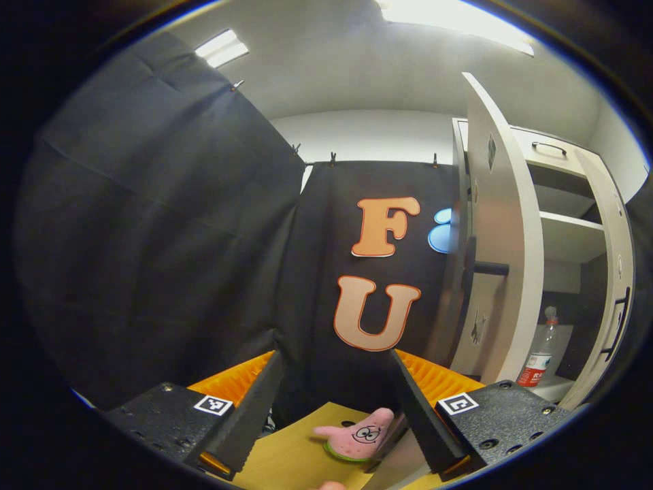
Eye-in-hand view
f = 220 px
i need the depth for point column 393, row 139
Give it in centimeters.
Roughly 122.8 centimeters.
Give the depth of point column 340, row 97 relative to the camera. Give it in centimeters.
Roughly 146.4 centimeters.
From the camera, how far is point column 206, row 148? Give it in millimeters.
Roughly 525 millimeters.
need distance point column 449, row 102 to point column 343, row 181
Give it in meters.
Roughly 1.253 meters.
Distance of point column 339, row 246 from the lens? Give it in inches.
Roughly 36.1 inches.
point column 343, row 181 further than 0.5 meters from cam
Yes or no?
Yes.
